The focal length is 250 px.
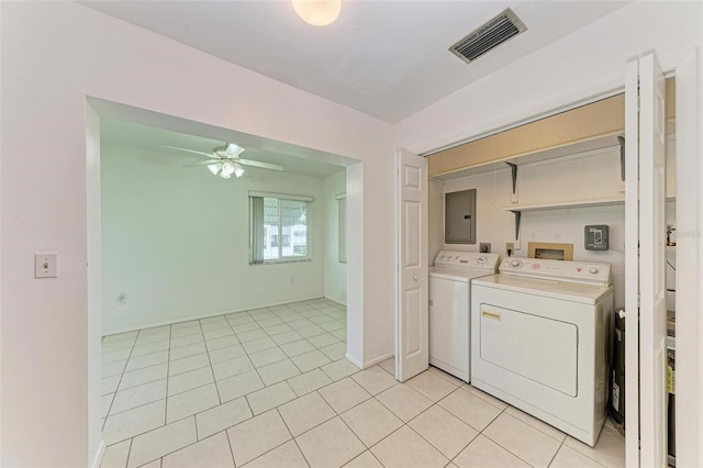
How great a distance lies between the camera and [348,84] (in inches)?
81.2

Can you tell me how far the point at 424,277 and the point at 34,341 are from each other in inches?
101

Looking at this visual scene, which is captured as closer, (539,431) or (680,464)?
(680,464)

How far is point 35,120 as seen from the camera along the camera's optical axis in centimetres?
122

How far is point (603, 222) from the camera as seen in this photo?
208 centimetres

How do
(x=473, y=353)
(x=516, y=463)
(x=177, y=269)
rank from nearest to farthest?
(x=516, y=463)
(x=473, y=353)
(x=177, y=269)

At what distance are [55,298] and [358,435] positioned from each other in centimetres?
189

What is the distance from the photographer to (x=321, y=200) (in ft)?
17.7

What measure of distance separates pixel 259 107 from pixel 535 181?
2.59m

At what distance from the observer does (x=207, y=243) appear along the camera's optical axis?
4.14 metres

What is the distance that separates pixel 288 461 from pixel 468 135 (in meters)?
2.60

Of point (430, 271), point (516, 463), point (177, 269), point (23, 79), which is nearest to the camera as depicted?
point (23, 79)

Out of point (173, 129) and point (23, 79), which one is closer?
point (23, 79)

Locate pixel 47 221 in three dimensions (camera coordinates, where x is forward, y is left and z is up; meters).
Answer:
(1.25, 1.50, 0.06)

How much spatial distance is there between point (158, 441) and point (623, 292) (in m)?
3.62

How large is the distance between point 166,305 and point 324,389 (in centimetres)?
304

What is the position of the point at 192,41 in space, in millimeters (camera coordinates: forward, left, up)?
(1601, 1008, 1224)

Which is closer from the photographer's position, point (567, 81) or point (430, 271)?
point (567, 81)

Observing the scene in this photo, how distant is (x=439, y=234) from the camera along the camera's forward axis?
10.5 ft

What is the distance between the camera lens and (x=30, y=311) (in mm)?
1200

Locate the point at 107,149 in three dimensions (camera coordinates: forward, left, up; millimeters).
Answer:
(3432, 3327, 1144)

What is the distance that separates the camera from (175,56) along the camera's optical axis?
1592 millimetres

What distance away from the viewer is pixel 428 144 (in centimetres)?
238
